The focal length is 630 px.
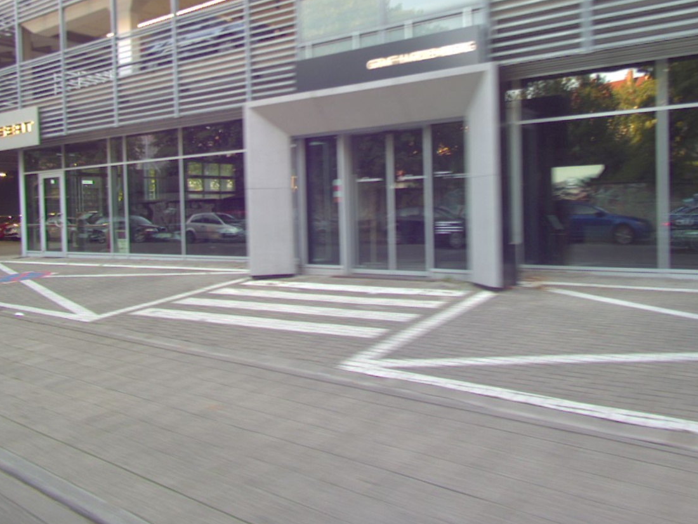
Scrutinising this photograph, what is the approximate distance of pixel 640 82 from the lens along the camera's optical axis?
30.9 ft

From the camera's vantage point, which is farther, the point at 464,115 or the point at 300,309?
the point at 464,115

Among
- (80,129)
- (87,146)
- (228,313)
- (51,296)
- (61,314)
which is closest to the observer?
(228,313)

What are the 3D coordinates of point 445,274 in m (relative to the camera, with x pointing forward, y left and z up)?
(10.15, -1.51, -0.18)

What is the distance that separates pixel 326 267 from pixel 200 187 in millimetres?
22096

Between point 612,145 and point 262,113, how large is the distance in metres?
5.63

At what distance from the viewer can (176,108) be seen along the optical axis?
1460 cm

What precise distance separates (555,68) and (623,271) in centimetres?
321

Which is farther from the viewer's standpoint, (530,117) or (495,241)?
(530,117)

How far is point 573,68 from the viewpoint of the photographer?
32.7 ft

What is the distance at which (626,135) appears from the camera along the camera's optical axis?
31.8 ft

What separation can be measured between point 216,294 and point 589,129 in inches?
251

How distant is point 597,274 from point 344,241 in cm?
403

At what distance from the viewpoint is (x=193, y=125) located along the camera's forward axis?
47.0 ft

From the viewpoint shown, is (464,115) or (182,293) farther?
(182,293)

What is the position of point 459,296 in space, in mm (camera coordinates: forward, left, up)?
(8685, -1467, -447)

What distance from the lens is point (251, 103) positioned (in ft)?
40.4

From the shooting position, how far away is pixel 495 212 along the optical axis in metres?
8.74

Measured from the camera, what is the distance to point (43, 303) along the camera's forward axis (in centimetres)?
1023

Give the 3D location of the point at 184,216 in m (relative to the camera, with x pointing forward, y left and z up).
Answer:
(14.72, 3.92, 1.05)

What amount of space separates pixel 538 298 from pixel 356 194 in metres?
4.05

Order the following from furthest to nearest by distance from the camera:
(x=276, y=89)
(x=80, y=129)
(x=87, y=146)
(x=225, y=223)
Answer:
1. (x=87, y=146)
2. (x=80, y=129)
3. (x=225, y=223)
4. (x=276, y=89)

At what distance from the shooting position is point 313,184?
455 inches
